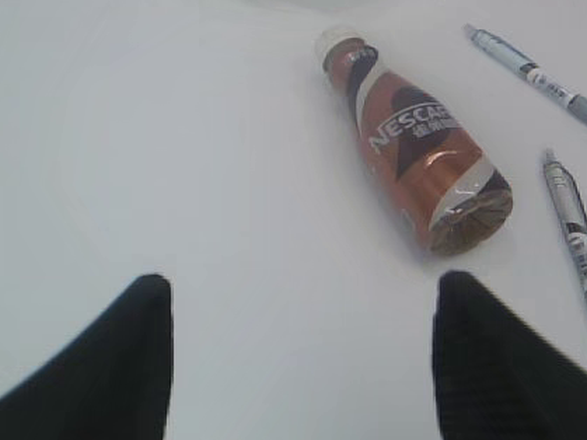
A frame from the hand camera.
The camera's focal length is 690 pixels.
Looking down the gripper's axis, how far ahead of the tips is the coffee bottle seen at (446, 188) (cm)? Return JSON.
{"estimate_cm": 22.4}
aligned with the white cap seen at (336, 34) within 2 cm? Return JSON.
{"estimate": false}
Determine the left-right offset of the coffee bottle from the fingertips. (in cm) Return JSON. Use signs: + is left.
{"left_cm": -7.7}
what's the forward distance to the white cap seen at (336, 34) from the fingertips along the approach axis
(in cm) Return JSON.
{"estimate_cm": 34.5}
